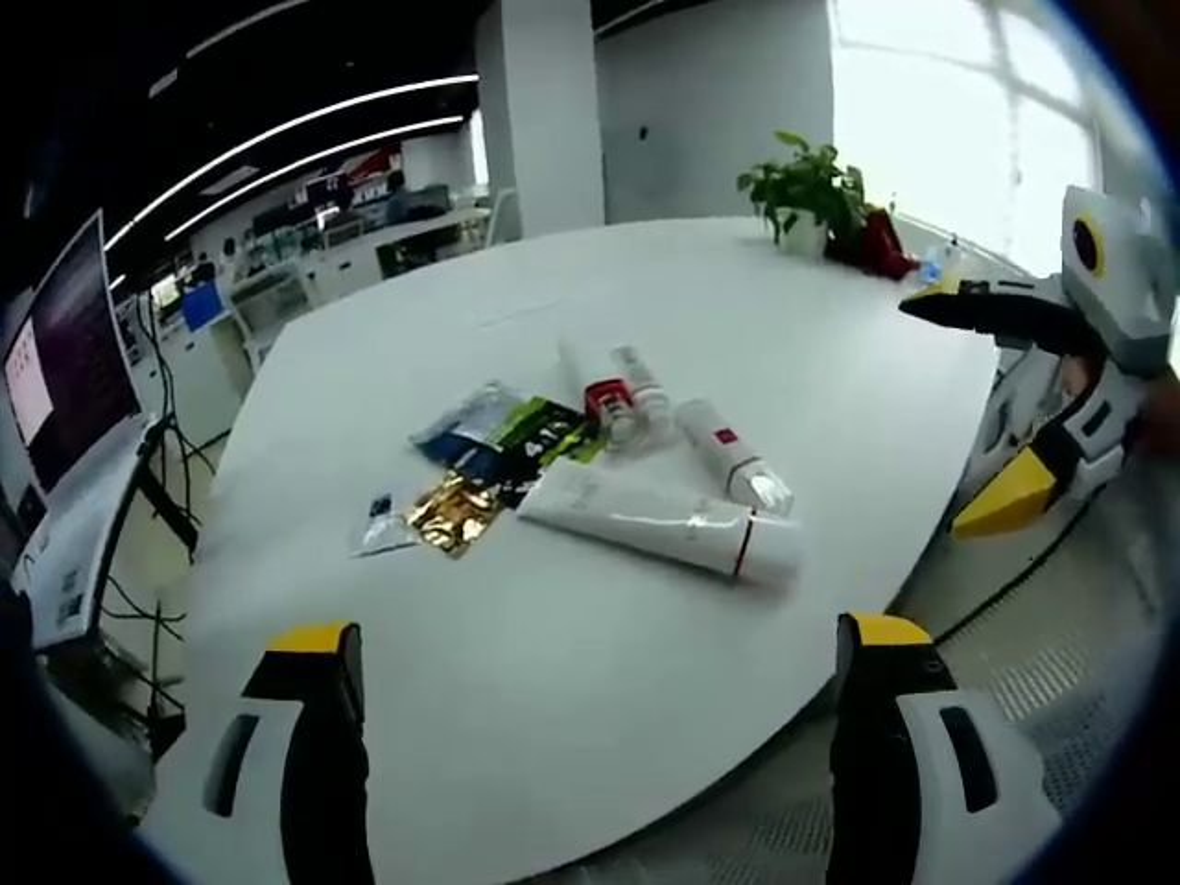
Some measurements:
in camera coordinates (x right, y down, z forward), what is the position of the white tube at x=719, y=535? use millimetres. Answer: [73, 55, 217]
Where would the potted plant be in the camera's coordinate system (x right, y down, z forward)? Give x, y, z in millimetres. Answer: [530, -608, 723]
